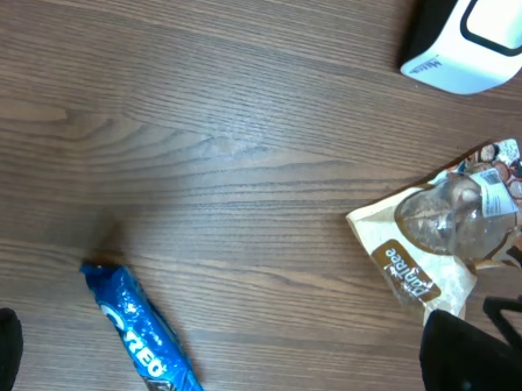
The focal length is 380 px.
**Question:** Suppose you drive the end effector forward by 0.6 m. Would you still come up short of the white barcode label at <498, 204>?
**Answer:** No

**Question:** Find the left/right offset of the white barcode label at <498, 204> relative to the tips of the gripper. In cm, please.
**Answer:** Right by 31.2 cm

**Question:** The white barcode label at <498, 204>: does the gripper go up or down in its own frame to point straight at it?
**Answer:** Down

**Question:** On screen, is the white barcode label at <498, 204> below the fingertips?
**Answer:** No

